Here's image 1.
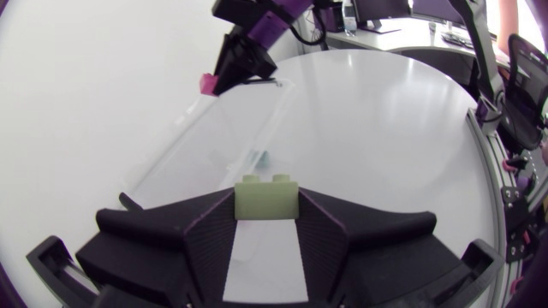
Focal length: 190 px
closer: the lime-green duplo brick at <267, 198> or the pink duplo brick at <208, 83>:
the lime-green duplo brick
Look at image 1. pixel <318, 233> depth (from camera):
6.2cm
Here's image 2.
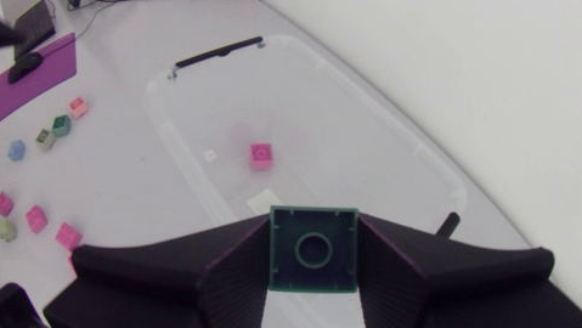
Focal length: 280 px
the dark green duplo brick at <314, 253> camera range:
9.1cm
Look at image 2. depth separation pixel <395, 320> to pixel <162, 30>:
53.2cm
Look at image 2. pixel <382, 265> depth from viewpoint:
6.6cm
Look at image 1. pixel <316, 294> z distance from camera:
5.7cm
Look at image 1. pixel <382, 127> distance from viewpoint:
41.0cm
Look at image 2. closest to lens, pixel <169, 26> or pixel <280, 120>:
pixel <280, 120>
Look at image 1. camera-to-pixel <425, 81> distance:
50.1cm
